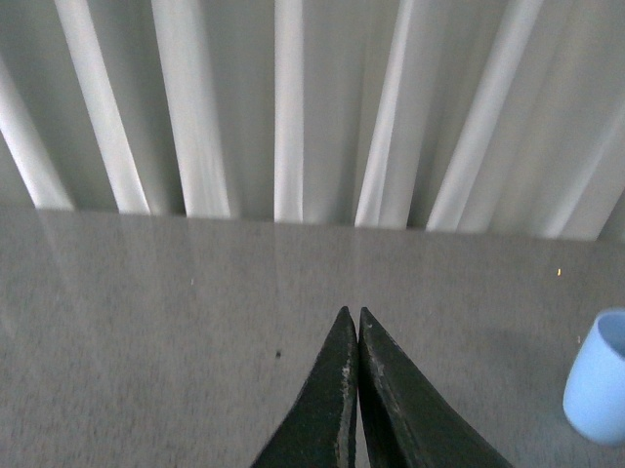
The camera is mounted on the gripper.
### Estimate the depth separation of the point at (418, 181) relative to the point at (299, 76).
122 mm.

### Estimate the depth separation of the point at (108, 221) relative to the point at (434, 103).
104 mm.

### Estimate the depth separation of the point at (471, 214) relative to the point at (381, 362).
562 mm.

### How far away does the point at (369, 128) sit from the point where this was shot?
588 mm.

